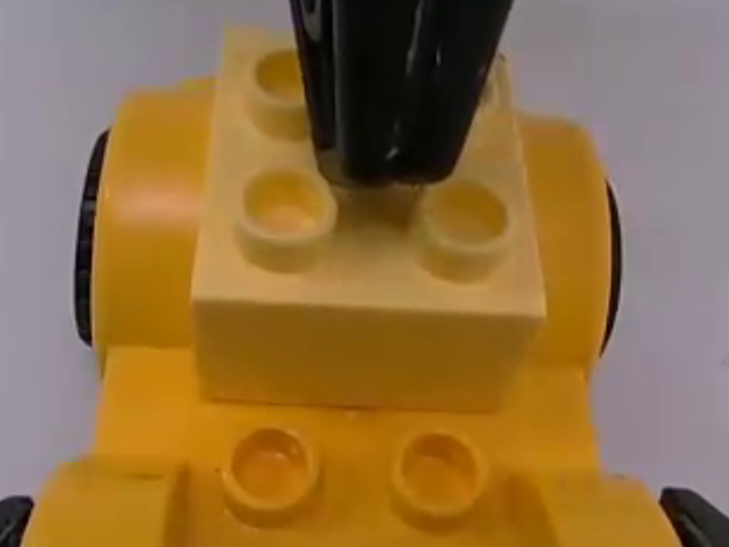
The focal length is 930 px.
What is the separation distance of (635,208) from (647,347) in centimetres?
2.4

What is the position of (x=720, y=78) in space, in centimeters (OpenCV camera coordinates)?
(6.2, -3.4, 16.0)

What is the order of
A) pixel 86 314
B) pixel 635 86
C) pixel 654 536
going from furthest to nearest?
pixel 635 86 → pixel 86 314 → pixel 654 536

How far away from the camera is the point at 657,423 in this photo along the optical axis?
0.400ft

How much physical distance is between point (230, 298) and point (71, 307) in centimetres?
4.6

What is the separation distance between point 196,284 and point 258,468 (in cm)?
1.9

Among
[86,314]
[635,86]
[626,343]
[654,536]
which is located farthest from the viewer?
[635,86]

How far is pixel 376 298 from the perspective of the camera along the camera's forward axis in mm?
84

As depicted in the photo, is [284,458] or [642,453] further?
[642,453]

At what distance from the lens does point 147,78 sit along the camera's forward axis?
0.146 metres

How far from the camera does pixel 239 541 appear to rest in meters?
0.087

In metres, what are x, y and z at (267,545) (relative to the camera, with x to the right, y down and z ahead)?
(-0.009, 0.025, 0.087)

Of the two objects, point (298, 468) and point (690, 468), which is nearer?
point (298, 468)

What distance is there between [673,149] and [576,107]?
17 millimetres

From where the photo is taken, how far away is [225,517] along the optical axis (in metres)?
0.088

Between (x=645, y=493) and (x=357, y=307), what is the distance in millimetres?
31

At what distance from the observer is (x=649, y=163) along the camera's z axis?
0.483ft

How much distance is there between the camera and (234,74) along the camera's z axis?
97mm

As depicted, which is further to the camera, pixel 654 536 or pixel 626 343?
pixel 626 343

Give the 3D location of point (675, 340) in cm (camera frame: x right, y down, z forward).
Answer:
(4.3, 0.9, 12.9)

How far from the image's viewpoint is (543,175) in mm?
103

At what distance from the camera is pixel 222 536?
0.087m
